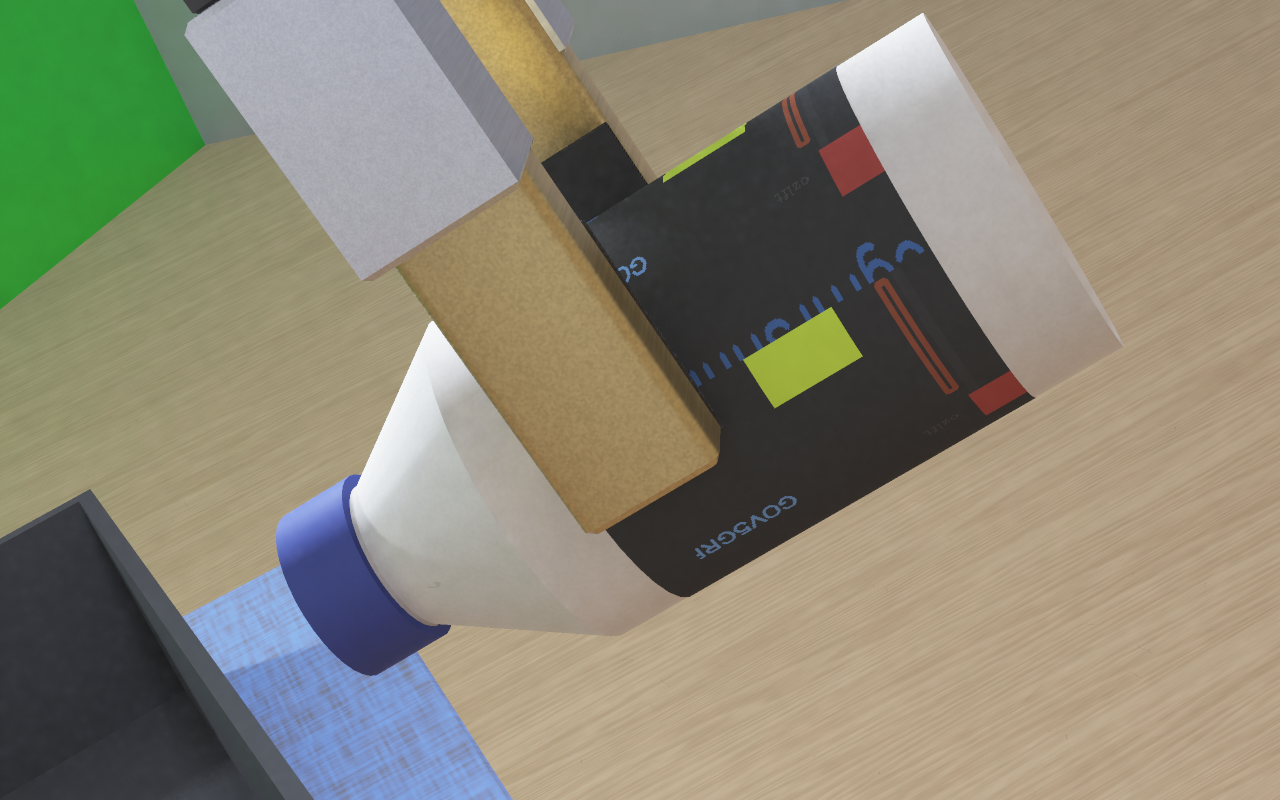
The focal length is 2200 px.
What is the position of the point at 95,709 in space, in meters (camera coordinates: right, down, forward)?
(-0.273, 0.155, 1.103)

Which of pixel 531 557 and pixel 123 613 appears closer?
pixel 531 557

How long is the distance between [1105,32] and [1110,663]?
5.673ft

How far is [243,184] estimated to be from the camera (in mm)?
4706

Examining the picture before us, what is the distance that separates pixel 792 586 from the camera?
7.904 ft

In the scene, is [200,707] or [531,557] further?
[200,707]

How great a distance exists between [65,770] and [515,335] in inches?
34.01

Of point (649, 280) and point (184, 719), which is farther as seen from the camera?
point (184, 719)

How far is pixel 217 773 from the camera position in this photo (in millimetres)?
1034

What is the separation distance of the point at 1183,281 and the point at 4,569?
1908mm

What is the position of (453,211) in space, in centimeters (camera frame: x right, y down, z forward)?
(-2.4, -2.4, 27.9)

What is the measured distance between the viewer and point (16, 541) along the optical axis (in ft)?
3.50

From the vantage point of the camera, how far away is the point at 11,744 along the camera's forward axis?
1.09m

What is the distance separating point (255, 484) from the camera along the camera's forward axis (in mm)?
3231

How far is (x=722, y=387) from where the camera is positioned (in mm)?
313

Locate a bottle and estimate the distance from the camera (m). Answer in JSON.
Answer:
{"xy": [794, 323], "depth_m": 0.310}

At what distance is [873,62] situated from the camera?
319 mm

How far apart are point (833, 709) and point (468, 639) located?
56.3cm
